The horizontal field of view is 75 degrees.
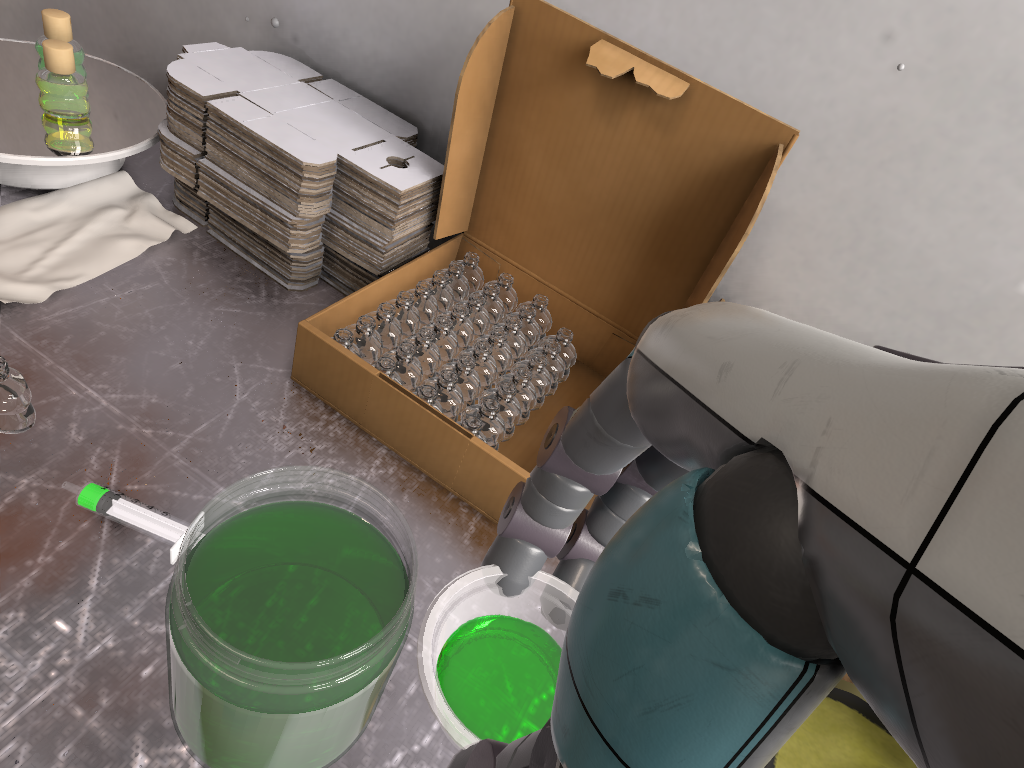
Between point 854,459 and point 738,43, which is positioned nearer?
point 854,459

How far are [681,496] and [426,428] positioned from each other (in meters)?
0.326

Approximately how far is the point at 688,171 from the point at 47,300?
43.0 cm

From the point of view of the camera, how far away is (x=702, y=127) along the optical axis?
41.1 cm

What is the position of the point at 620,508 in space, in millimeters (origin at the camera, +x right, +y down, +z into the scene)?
(36, 41, 219)

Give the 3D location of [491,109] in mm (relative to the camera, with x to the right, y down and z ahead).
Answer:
(-15, -198, 482)

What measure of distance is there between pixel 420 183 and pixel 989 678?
47.4cm

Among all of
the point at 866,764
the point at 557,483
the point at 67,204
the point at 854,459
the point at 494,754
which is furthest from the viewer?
the point at 67,204

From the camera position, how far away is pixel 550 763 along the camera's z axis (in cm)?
11.6

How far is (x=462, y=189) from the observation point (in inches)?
20.41

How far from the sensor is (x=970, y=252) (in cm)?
42.2

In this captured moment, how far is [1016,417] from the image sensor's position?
0.071 m

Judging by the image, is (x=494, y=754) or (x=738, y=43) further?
(x=738, y=43)

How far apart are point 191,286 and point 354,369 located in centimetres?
16.9

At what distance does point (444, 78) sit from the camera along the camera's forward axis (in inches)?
21.00

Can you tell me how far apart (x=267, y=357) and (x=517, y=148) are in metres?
0.235

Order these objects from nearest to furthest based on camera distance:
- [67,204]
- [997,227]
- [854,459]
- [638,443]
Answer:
[854,459] < [638,443] < [997,227] < [67,204]

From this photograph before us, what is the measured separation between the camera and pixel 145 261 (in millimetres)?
501

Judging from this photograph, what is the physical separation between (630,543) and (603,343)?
0.459 metres

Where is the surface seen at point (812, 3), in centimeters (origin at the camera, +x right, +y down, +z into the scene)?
(17.9, -22.7, 39.9)

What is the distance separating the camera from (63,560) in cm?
32.9

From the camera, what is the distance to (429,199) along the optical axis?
0.513 meters

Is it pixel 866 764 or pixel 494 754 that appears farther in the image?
pixel 866 764
